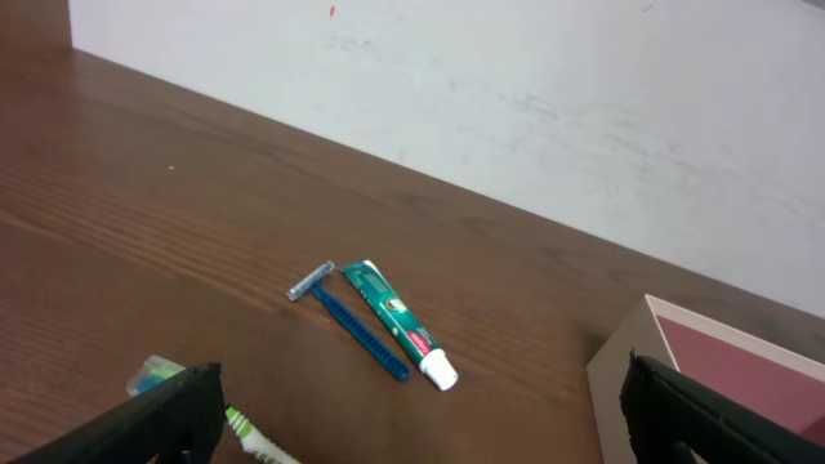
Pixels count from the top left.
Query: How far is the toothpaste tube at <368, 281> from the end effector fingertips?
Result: 269 mm
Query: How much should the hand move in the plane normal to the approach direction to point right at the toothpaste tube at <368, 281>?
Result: left 42 mm / down 124 mm
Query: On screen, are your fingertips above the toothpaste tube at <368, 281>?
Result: no
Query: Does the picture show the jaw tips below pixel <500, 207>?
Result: yes
